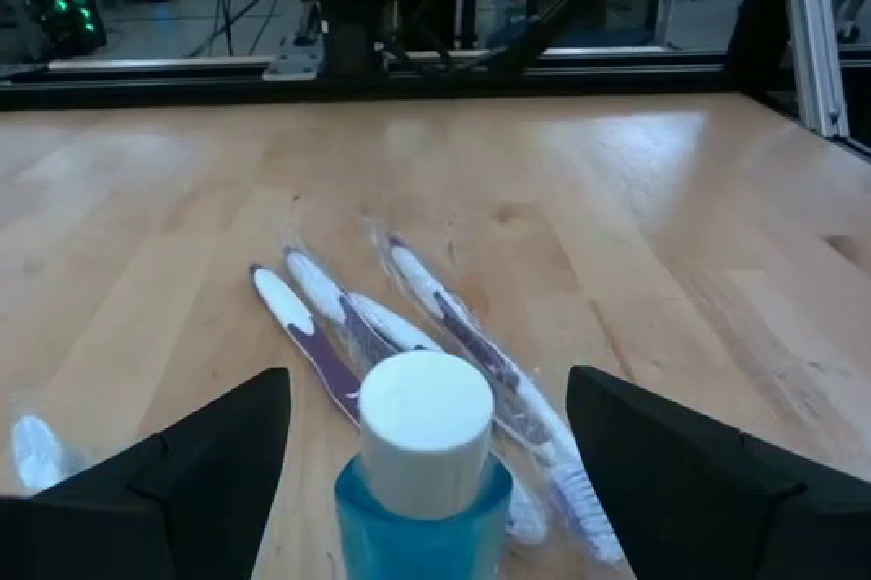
How much jaw opening does the white cap at pixel column 422, row 458 require?
roughly 21 millimetres

Estimate the camera's range to the white cap at pixel column 422, row 458.
roughly 82 millimetres

